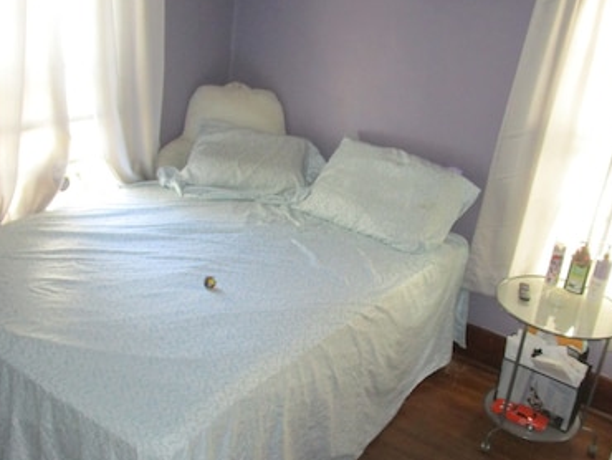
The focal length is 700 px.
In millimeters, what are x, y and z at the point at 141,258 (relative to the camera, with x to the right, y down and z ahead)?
(-578, 103, 2469)

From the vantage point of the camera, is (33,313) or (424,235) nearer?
(33,313)

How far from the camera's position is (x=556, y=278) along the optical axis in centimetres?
279

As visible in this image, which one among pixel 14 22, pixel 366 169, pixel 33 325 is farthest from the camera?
pixel 366 169

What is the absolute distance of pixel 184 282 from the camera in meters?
2.35

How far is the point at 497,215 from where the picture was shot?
118 inches

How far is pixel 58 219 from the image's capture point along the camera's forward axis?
2.70m

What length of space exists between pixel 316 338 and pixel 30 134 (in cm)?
144

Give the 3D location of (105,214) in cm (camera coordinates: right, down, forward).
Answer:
(-80, -6, 280)

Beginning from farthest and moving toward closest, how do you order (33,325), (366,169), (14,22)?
(366,169)
(14,22)
(33,325)

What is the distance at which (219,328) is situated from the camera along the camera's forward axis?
2.09 meters

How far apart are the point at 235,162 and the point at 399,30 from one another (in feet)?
3.07

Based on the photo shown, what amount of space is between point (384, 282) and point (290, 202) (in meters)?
0.73

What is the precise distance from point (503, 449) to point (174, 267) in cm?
144

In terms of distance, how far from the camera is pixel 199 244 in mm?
2638

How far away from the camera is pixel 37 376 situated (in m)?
1.84

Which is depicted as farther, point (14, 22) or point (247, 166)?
point (247, 166)

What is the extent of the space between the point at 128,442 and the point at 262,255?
1068 mm

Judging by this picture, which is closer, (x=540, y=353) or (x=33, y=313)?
(x=33, y=313)

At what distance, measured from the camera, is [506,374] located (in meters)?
2.81

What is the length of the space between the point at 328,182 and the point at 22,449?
64.4 inches

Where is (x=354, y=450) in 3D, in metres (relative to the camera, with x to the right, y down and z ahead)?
(0.17, 0.78, 2.45)

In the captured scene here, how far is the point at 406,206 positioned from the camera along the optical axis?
289cm
